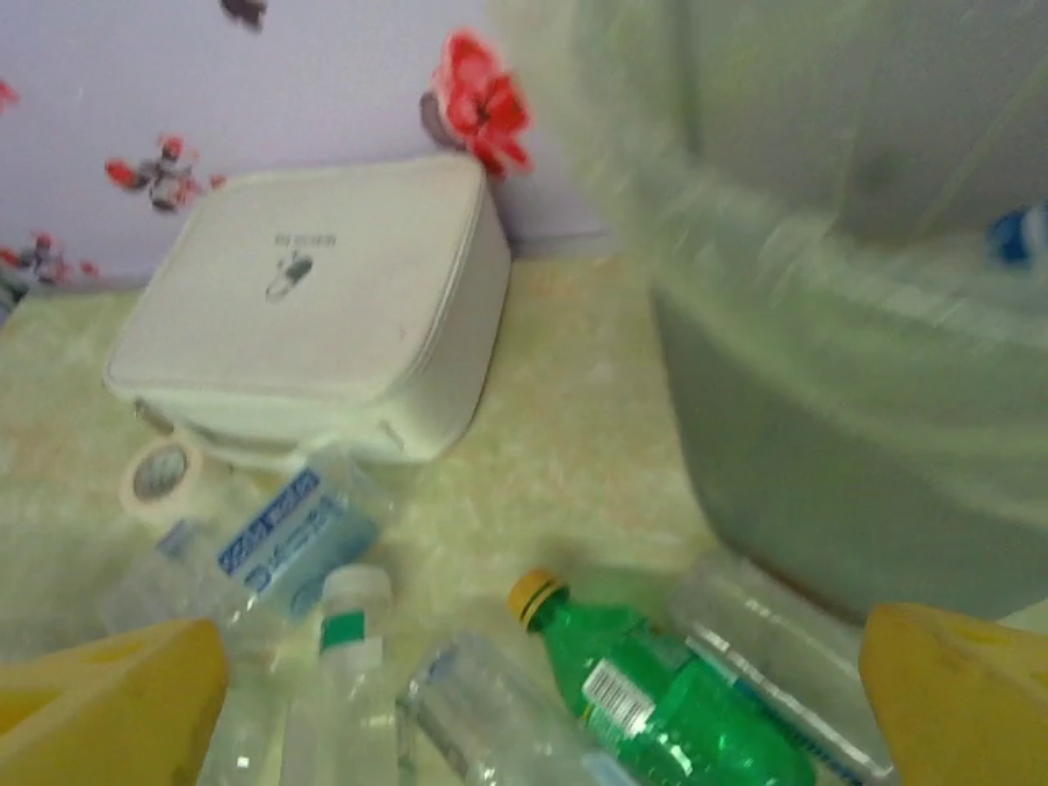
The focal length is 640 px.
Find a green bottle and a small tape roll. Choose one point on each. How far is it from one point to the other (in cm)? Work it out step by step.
Green bottle: at (657, 704), depth ≈ 28.0 cm
Small tape roll: at (169, 483), depth ≈ 44.9 cm
Gap across the image ≈ 32.0 cm
Depth gap = 44.9 - 28.0 = 16.9 cm
Total distance = sqrt(gap across the image^2 + depth gap^2) = sqrt(32.0^2 + 16.9^2) = 36.2 cm
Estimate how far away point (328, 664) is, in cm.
34.1
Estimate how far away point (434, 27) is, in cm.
42.1
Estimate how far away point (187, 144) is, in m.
0.530
